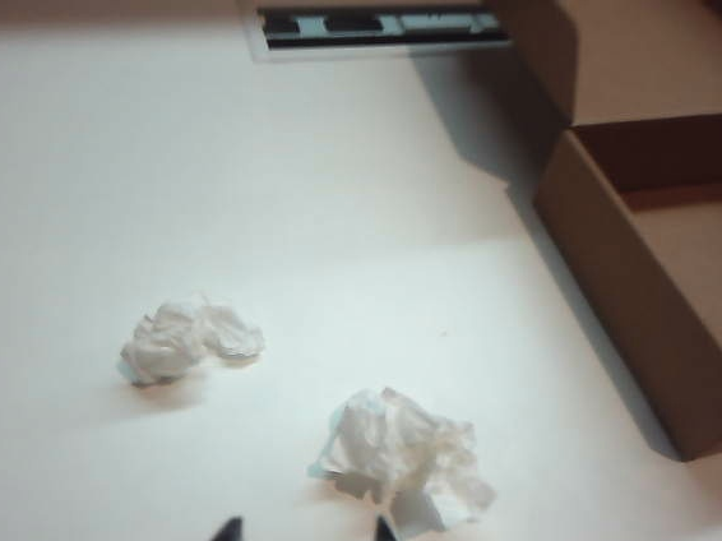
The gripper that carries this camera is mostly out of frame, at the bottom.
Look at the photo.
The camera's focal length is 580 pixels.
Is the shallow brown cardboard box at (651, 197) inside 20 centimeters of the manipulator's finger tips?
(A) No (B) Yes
A
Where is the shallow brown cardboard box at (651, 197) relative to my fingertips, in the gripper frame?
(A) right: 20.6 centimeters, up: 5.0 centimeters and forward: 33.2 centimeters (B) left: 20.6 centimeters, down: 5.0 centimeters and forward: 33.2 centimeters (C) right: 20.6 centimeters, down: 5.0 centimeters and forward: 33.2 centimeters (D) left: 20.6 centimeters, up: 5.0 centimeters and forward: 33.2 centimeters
C
